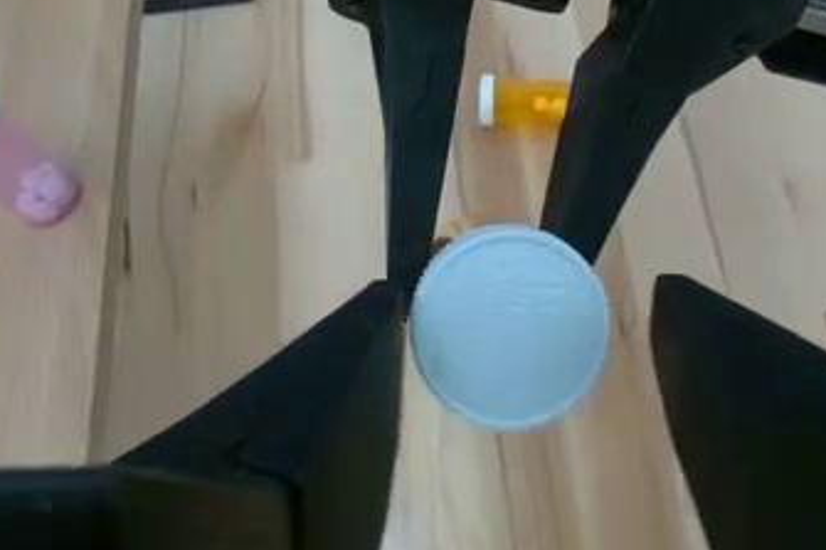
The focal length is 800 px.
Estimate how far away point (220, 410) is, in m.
0.068
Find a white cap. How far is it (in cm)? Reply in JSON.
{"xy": [509, 324], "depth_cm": 9.9}
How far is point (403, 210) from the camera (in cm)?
14.4
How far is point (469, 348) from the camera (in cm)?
9.8
